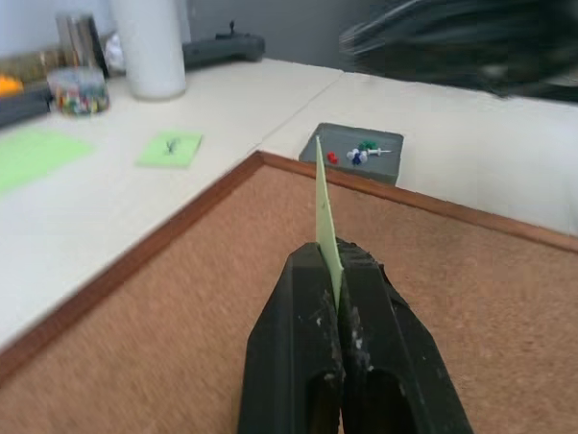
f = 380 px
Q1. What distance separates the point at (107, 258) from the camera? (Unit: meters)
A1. 0.240 m from the camera.

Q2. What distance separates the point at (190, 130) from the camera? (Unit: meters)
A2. 0.408 m from the camera.

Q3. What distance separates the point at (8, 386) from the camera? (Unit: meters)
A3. 0.161 m from the camera.

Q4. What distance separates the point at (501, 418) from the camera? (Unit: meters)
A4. 0.156 m from the camera.

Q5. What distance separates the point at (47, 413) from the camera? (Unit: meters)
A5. 0.152 m from the camera.

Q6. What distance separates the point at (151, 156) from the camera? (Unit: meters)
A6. 0.356 m from the camera.

